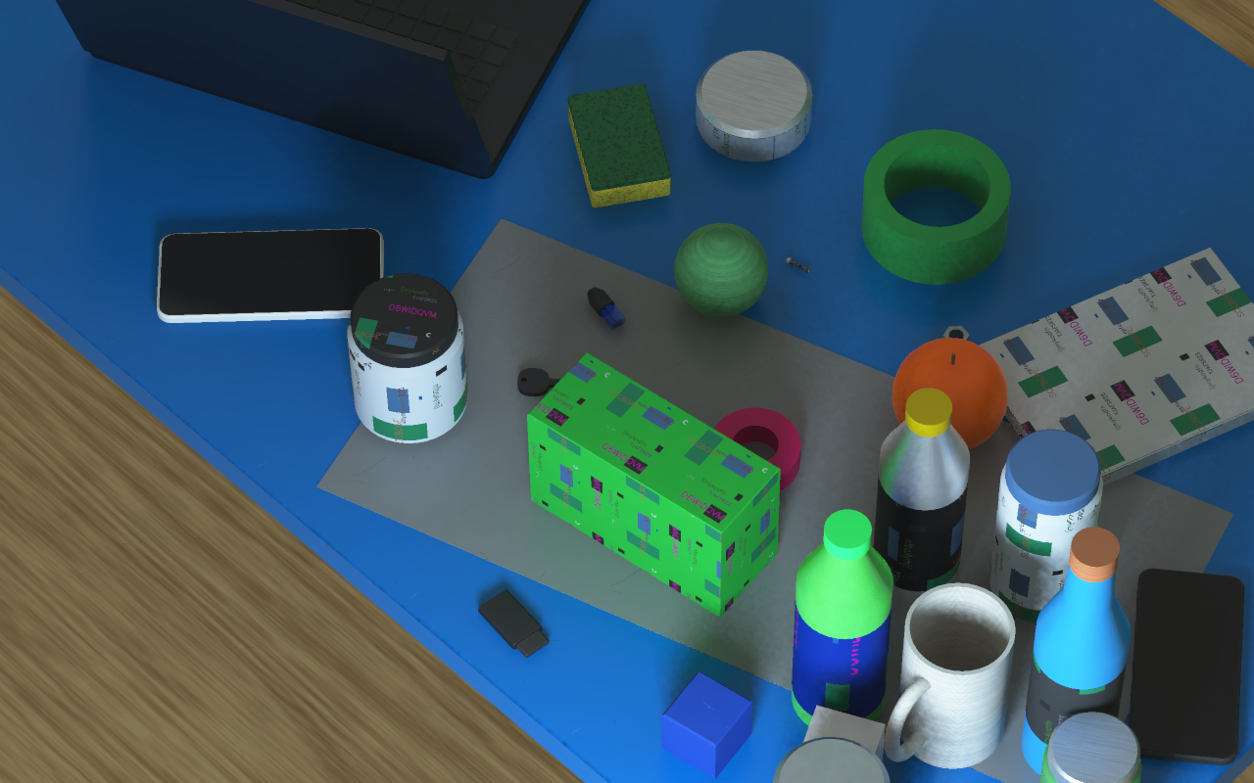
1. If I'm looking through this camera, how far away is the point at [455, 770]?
Roughly 12.7 feet.
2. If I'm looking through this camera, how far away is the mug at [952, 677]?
Roughly 8.8 feet.
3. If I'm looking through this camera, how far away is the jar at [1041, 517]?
Roughly 8.9 feet.
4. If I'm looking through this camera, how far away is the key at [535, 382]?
Roughly 9.7 feet.
